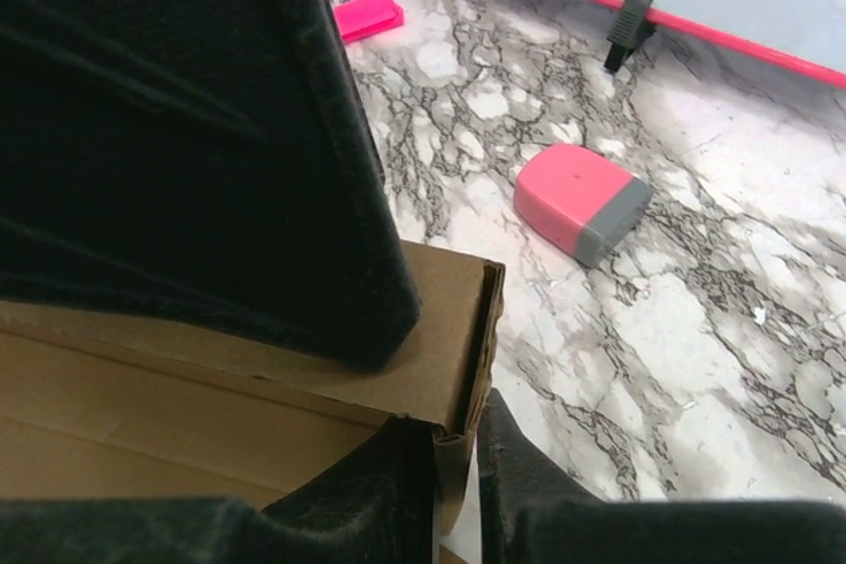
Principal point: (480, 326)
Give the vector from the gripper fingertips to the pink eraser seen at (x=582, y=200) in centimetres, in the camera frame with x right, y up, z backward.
4.9, 7.2, -9.9

